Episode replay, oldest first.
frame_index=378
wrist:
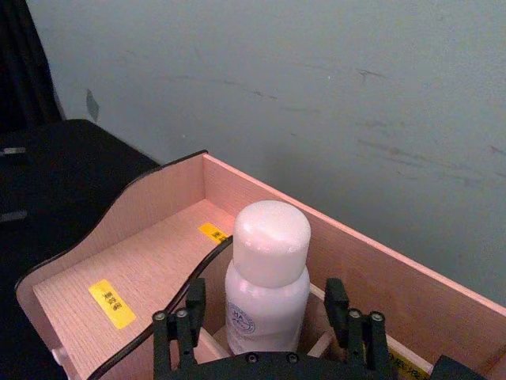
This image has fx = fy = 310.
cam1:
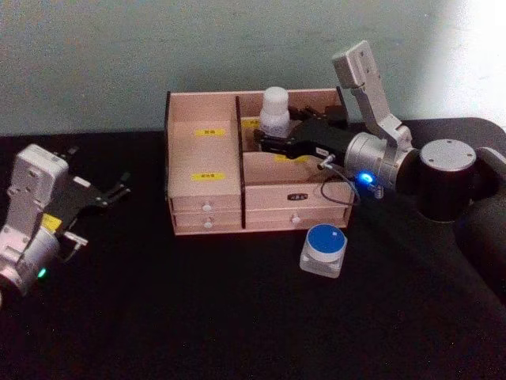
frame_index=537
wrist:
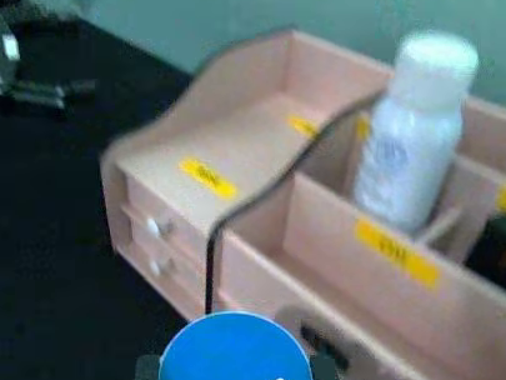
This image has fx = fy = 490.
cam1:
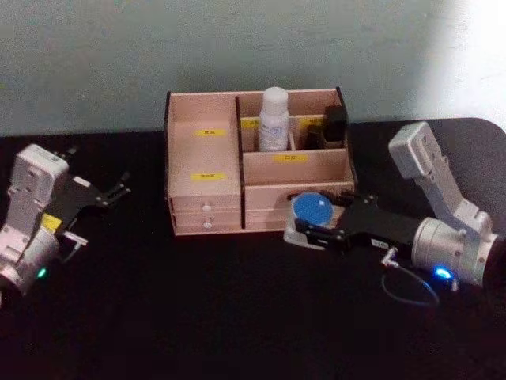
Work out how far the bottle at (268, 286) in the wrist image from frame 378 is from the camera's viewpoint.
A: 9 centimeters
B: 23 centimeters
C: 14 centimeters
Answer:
C
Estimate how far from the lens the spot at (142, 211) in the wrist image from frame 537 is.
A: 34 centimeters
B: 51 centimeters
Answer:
A
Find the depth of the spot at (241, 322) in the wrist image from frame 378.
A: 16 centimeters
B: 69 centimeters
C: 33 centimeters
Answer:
A
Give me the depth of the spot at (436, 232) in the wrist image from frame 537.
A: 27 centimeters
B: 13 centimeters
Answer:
A
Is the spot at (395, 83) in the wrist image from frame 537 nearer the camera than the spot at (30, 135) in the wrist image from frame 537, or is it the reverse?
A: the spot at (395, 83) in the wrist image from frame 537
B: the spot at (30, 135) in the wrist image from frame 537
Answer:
A
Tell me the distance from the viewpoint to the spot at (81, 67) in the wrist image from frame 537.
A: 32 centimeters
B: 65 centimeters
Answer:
B
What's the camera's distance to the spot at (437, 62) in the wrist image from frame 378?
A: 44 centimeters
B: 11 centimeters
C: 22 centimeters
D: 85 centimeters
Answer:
C
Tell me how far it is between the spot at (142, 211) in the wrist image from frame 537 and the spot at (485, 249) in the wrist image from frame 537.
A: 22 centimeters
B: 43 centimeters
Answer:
A
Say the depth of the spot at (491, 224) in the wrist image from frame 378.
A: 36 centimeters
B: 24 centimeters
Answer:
B
